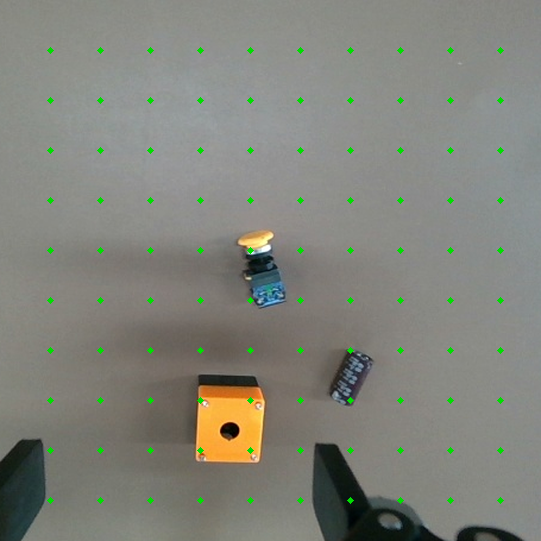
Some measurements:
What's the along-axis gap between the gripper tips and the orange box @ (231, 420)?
325 mm

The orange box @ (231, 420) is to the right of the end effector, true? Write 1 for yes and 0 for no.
1

